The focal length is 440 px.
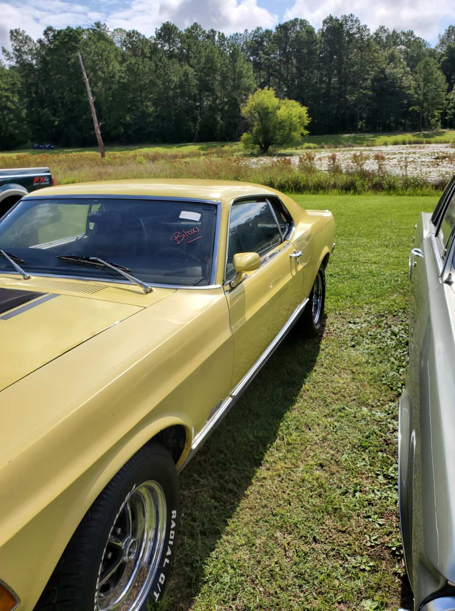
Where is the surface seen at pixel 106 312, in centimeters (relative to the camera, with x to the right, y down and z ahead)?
(-56, 3, 202)

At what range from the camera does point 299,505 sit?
245 centimetres

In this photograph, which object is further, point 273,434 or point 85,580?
point 273,434

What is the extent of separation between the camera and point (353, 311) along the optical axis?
5.05 meters

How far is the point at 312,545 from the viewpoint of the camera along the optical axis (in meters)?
2.21

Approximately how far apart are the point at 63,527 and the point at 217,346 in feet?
3.60

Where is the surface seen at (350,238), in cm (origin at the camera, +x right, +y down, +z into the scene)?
(233, -127, 827)

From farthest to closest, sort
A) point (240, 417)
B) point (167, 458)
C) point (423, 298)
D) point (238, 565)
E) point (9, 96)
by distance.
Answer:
point (9, 96), point (240, 417), point (423, 298), point (238, 565), point (167, 458)

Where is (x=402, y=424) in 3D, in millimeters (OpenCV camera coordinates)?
(865, 588, 2164)

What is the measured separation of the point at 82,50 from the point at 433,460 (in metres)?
88.6

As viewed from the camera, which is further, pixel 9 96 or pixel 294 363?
pixel 9 96

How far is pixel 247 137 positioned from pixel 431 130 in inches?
1714

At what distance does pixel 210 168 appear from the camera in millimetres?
16562

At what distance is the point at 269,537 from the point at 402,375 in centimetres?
204

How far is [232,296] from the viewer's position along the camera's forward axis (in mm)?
2420

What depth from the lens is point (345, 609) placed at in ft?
6.26

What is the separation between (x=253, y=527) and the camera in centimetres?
231

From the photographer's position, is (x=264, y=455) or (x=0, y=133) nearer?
(x=264, y=455)

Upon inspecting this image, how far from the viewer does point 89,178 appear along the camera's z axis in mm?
17109

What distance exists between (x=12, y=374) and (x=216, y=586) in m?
1.35

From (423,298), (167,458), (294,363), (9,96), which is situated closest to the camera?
(167,458)

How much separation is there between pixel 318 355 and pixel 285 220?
4.24ft

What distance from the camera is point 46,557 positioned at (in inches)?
48.0
